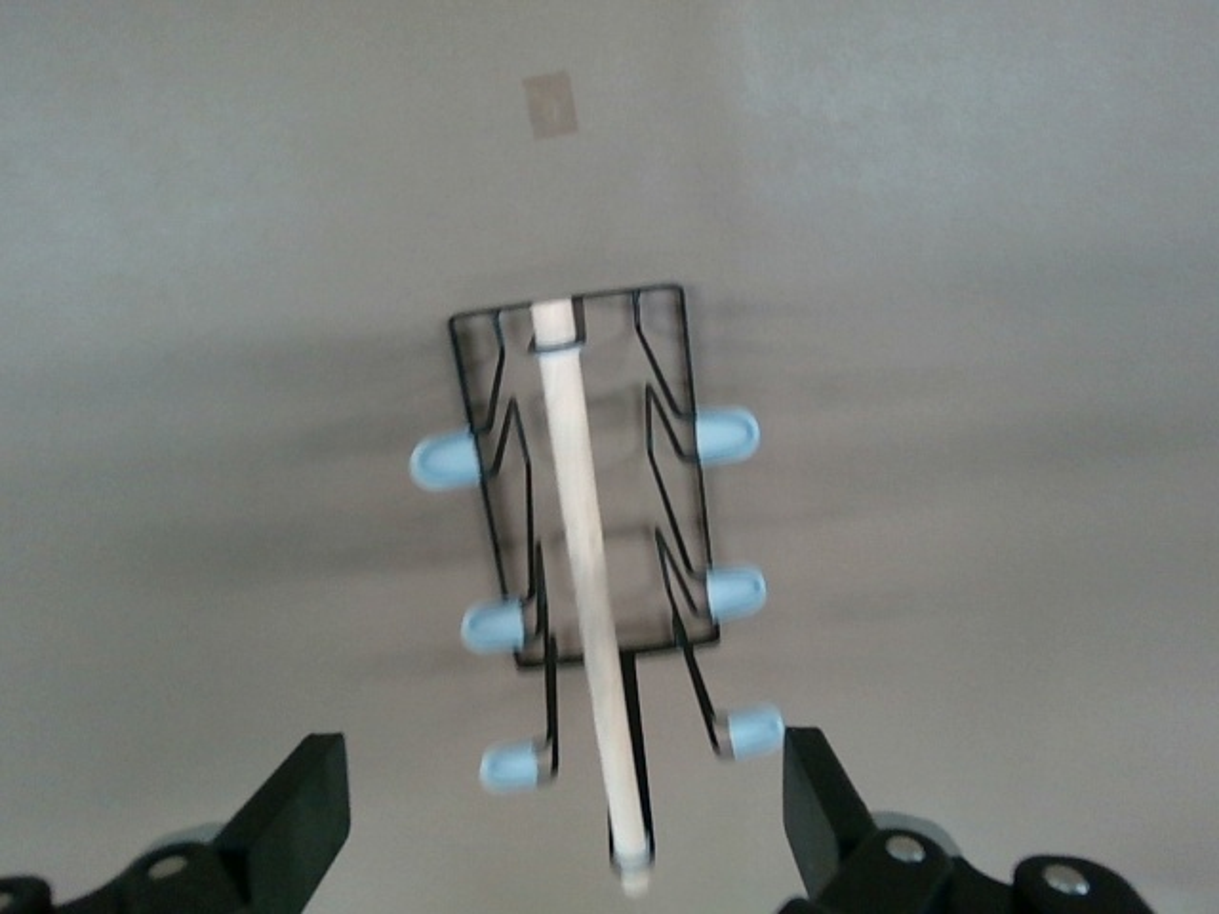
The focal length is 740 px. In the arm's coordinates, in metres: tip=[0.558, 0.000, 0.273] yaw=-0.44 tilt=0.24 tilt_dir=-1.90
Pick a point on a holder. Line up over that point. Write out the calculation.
Holder: pixel (581, 496)
Where the gripper would land: (578, 537)
Gap right in the picture ≈ 0.002 m
Gap up in the picture ≈ 0.016 m
Picture right, in the arm's axes = (cos(yaw), sin(yaw)) = (cos(-0.44), sin(-0.44)) = (0.905, -0.426)
Picture up, in the arm's axes = (-sin(yaw), cos(yaw)) = (0.426, 0.905)
Move = gap right × picture right + gap up × picture up = 0.002 × (0.905, -0.426) + 0.016 × (0.426, 0.905) = (0.009, 0.014) m
Target = tip + move = (0.558, 0.000) + (0.009, 0.014) = (0.567, 0.014) m
Distance to move = √(0.009² + 0.014²) = 0.017 m
Lined up before moving (within 0.02 m)? 0.017 < 0.02, so yes
